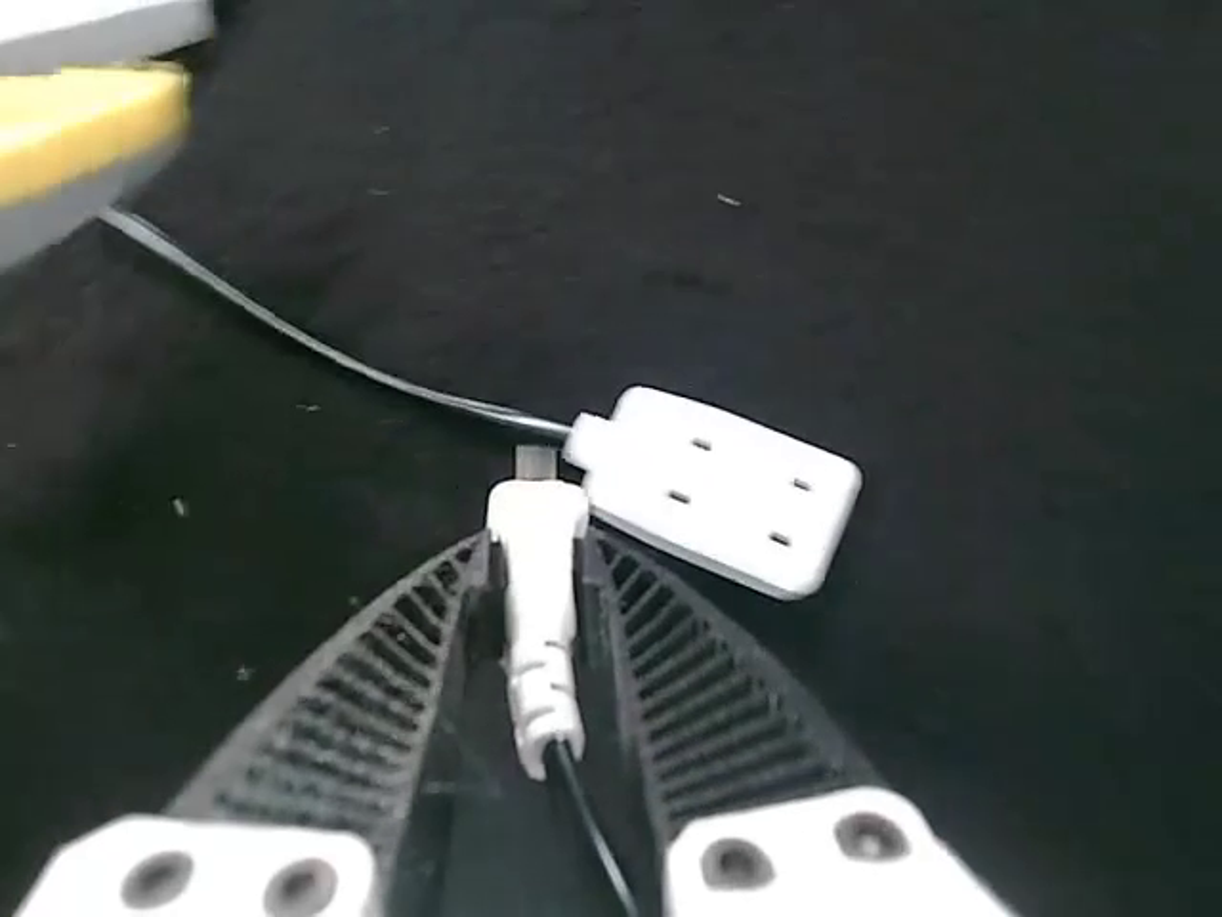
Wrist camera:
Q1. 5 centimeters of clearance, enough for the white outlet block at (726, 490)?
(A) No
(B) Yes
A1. B

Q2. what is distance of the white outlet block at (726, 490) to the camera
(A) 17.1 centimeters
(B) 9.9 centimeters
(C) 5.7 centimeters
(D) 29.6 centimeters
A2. A

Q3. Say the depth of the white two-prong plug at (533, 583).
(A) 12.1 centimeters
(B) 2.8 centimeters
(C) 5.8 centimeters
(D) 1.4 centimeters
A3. A

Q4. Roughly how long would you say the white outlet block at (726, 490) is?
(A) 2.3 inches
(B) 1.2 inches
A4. A

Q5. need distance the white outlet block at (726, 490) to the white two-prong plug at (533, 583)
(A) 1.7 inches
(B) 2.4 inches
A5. B

